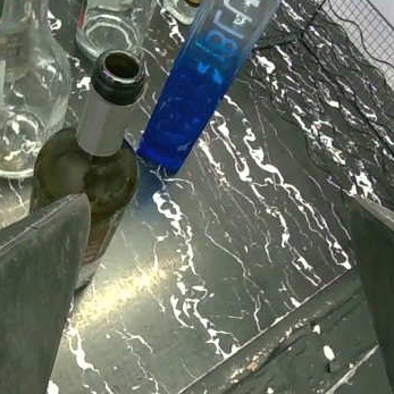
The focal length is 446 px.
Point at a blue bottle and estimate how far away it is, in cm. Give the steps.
Position in the image: (207, 59)
Edge pixels: (189, 36), (246, 61)
Size in the image = sqrt((246 - 189)**2 + (61 - 36)**2) = 62 px
Real size ~ 5.8 cm
Distance = focal length * real size / size in the image = 446 * 5.8 / 62 = 41.7 cm
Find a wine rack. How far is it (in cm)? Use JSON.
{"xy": [386, 98], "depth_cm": 86.5}
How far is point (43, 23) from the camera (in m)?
0.369
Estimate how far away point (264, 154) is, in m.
0.651
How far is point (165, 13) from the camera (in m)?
0.739
